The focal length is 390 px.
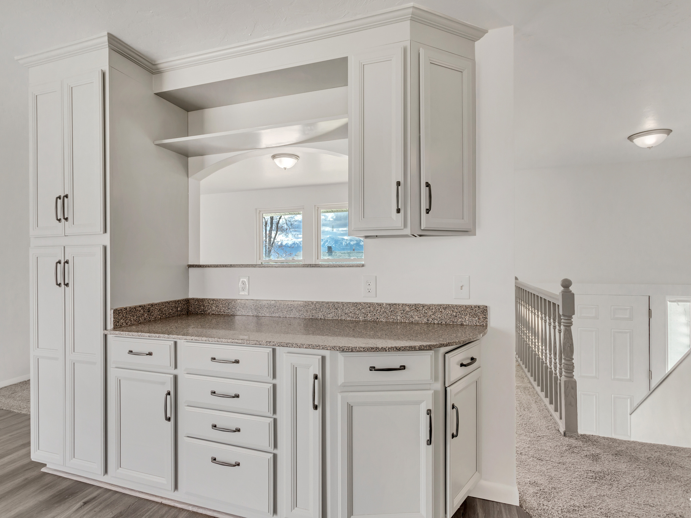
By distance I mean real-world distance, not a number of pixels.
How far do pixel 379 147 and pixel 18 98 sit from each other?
2.87 meters

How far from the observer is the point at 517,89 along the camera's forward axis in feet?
9.31

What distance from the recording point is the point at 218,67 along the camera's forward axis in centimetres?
227

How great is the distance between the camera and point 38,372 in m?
2.26

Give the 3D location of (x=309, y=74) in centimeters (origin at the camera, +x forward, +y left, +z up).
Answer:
(223, 21, 105)

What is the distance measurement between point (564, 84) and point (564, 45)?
1.94 ft

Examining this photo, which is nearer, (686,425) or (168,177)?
(168,177)

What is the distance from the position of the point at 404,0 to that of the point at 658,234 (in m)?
4.63

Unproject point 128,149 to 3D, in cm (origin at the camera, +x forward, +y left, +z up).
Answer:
(222, 126, 64)

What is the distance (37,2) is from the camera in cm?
179

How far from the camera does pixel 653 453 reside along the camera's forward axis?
260cm

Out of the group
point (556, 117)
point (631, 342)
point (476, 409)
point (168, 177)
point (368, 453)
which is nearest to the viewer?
point (368, 453)

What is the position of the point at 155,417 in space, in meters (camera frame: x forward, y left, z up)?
(1.97, 0.97, -0.81)

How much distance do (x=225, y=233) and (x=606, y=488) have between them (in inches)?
247

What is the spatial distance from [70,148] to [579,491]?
3.37 metres

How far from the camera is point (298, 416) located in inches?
68.5

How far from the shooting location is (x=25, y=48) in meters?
2.17

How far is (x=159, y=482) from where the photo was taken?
1959mm

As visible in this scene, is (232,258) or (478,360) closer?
(478,360)

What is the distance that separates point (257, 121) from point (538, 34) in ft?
5.52

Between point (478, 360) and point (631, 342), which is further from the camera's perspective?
point (631, 342)

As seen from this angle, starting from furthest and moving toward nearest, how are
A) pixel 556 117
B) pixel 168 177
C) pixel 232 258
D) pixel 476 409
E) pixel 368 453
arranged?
pixel 232 258
pixel 556 117
pixel 168 177
pixel 476 409
pixel 368 453

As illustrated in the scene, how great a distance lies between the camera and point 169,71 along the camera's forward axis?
2.38 m
